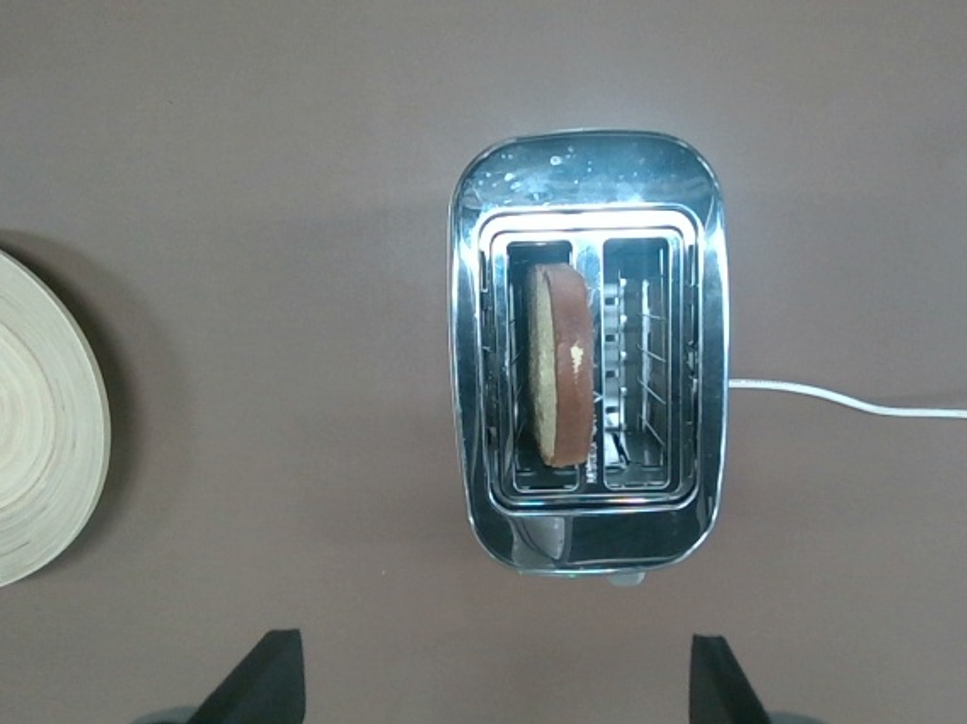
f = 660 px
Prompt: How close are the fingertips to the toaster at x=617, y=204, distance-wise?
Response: 25.9 cm

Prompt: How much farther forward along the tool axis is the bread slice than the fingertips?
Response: 16.1 cm

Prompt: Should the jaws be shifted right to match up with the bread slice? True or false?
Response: true

